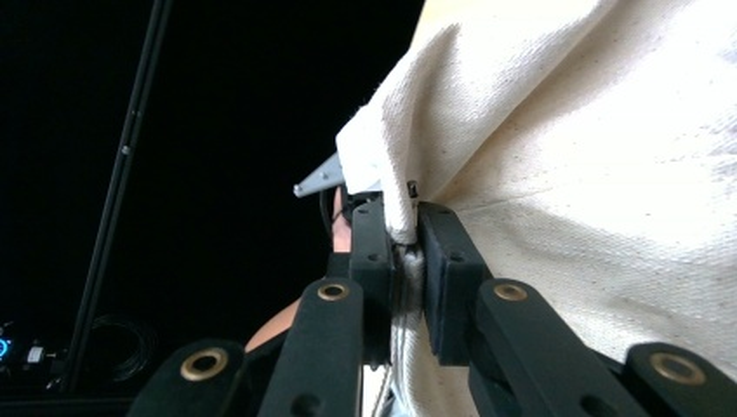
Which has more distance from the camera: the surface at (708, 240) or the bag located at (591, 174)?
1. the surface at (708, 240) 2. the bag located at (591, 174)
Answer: 2.
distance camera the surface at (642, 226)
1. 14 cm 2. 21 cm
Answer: 1.
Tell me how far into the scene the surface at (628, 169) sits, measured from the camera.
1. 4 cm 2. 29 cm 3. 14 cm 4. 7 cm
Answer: 3.
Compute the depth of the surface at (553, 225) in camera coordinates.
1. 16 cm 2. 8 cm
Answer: 1.
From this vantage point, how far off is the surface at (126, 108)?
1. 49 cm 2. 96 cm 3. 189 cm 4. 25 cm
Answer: 2.
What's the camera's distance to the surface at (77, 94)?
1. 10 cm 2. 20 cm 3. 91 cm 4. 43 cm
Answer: 3.
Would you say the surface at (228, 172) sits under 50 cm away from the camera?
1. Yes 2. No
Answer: 2.
